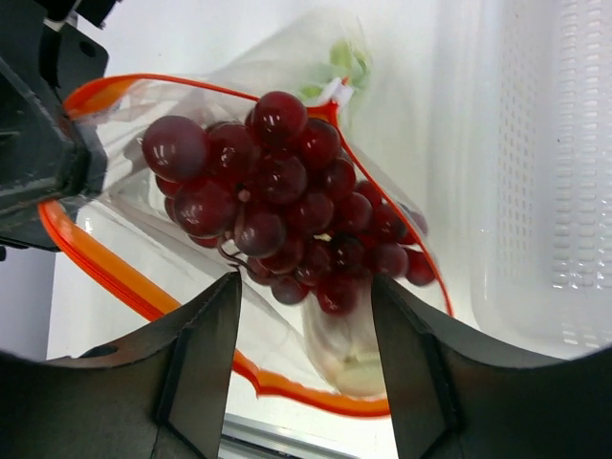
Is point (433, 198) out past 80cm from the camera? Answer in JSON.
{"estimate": false}

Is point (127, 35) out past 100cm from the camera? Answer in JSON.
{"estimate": false}

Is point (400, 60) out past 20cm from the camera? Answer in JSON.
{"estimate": true}

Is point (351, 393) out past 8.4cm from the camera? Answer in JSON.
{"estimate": true}

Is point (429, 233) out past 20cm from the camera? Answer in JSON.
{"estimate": true}

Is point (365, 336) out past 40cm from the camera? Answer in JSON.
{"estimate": false}

